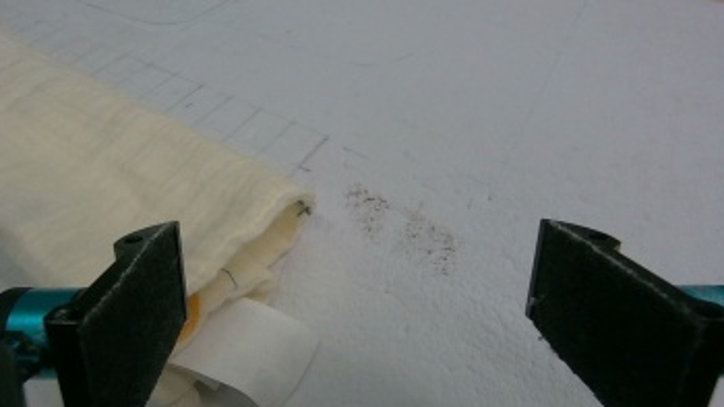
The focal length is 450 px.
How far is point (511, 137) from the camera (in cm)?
20.9
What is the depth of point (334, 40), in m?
0.267
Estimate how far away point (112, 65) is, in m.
0.251
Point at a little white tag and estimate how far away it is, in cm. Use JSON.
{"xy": [249, 358], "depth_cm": 13.8}
